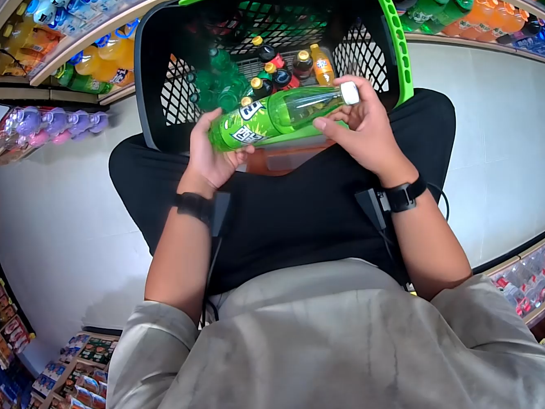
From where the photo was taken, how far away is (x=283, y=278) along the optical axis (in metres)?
0.321

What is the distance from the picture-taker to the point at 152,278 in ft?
1.099

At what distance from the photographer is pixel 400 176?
0.980 ft

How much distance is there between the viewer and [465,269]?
0.915ft

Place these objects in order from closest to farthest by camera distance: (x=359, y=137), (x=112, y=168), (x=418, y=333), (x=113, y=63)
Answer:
(x=418, y=333) < (x=359, y=137) < (x=112, y=168) < (x=113, y=63)

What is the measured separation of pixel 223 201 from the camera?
0.373 metres

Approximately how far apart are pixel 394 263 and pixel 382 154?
0.589ft

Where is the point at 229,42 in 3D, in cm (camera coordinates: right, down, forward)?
(-14.5, -49.2, 65.3)

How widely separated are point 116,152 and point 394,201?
1.748 ft

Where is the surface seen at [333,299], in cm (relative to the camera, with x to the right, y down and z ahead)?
(6.8, 11.0, 27.1)

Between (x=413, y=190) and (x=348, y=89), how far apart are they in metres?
0.158

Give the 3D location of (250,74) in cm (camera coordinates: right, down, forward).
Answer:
(-8.9, -46.6, 82.5)

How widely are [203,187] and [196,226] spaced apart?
64 millimetres

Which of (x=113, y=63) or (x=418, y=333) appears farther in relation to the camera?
(x=113, y=63)

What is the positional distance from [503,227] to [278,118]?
1.478 m

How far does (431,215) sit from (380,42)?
1.383ft

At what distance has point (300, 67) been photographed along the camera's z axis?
25.84 inches

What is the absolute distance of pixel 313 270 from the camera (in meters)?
0.334

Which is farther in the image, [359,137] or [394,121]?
[394,121]

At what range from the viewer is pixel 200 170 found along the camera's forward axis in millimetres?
385

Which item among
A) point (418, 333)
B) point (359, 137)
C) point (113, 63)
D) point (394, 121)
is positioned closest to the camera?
point (418, 333)

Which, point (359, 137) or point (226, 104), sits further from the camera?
point (226, 104)

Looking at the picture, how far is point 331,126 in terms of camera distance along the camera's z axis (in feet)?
0.975
